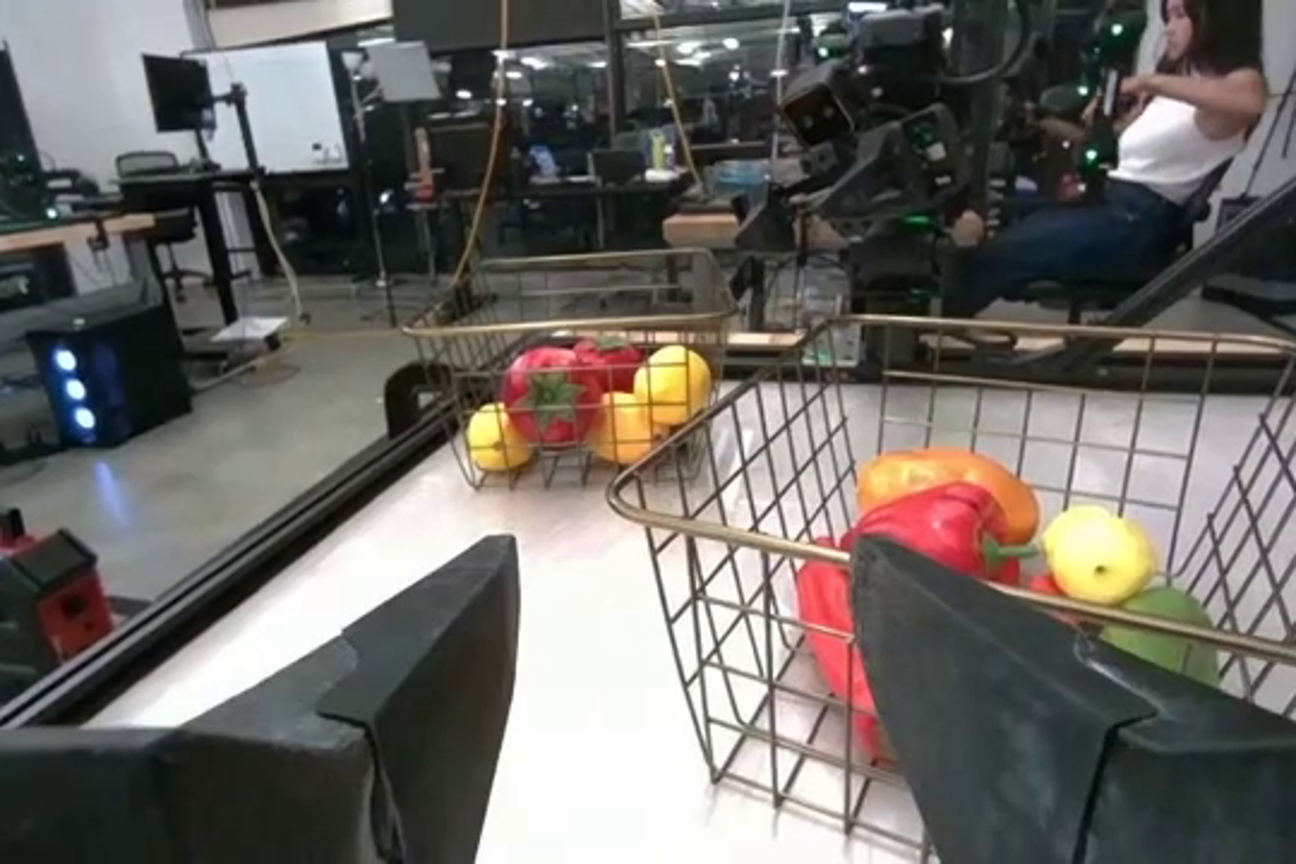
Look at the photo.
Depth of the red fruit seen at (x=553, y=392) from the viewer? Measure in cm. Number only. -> 51.6
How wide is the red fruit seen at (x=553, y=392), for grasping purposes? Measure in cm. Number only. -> 6.7
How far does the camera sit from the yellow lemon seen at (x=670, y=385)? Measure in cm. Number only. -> 53.3
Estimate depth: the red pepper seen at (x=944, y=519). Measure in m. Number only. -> 0.341
